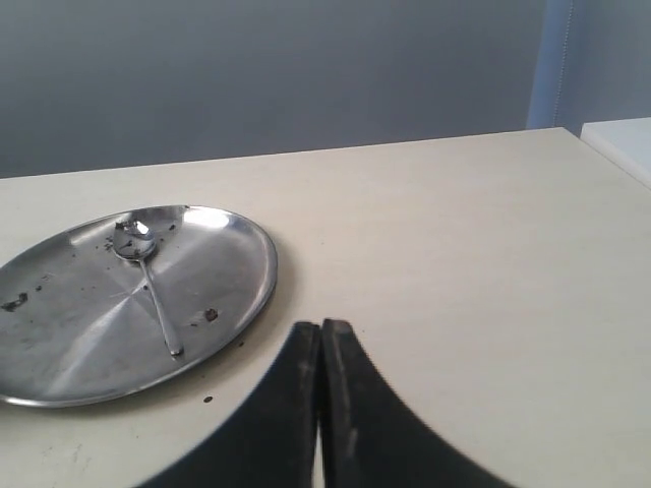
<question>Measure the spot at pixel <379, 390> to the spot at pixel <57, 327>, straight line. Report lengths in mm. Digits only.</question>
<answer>407</answer>
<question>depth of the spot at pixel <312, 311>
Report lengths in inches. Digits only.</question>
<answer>16.2</answer>
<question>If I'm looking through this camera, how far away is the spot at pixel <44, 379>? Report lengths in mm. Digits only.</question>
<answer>366</answer>
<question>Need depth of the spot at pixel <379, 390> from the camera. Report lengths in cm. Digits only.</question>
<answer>8.5</answer>
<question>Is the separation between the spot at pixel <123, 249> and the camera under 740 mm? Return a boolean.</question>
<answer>True</answer>
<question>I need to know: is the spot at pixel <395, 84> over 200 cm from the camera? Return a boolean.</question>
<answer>False</answer>
